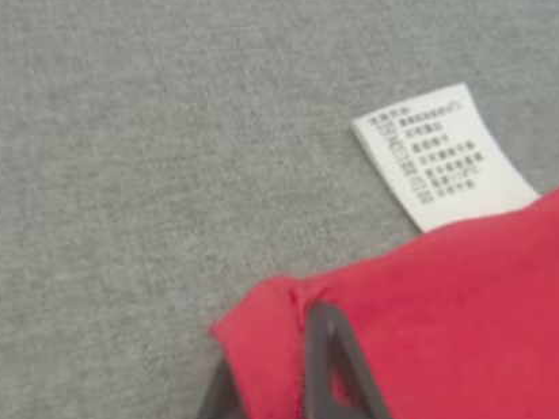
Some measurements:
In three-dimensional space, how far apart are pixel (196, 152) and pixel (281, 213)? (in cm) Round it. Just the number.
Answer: 2
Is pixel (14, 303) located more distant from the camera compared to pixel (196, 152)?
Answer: no
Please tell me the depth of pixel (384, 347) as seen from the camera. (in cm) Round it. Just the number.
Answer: 10
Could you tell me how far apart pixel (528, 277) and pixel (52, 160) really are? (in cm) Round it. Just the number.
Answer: 8
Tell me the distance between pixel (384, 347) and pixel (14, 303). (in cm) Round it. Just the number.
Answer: 6
